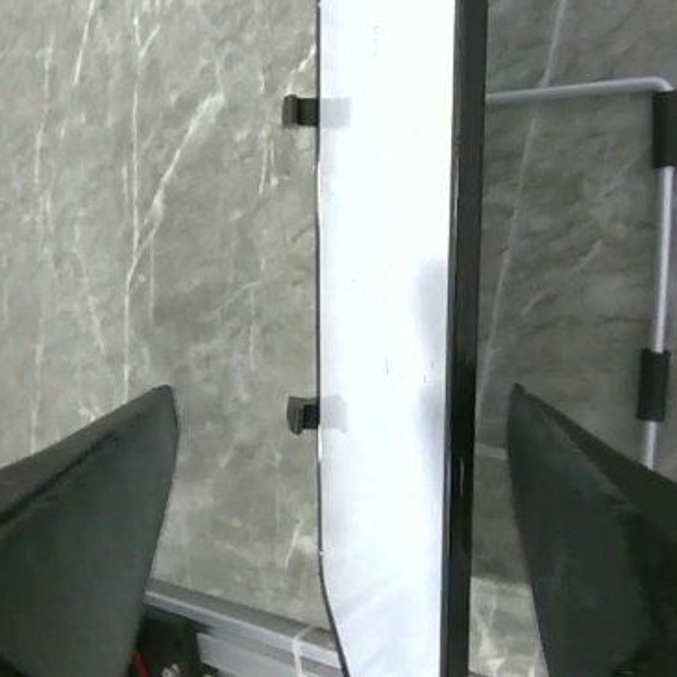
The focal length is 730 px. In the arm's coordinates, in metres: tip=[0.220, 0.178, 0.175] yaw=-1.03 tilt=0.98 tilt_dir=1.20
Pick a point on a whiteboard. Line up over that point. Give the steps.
Whiteboard: pixel (389, 204)
Going straight down, the gripper lands at: (418, 387)
Error right in the image ≈ -0.030 m
Error up in the image ≈ 0.041 m
Image right, in the arm's axes = (cos(yaw), sin(yaw)) = (cos(-1.03), sin(-1.03)) = (0.515, -0.857)
Image up, in the arm's axes = (-sin(yaw), cos(yaw)) = (0.857, 0.515)
Move = error right × image right + error up × image up = -0.030 × (0.515, -0.857) + 0.041 × (0.857, 0.515) = (0.020, 0.047) m
Goal = tip + move = (0.220, 0.178) + (0.020, 0.047) = (0.240, 0.225) m
Length of the move = √(0.020² + 0.047²) = 0.051 m
Lined up before moving (within 0.02 m)? 0.051 ≥ 0.02, so no
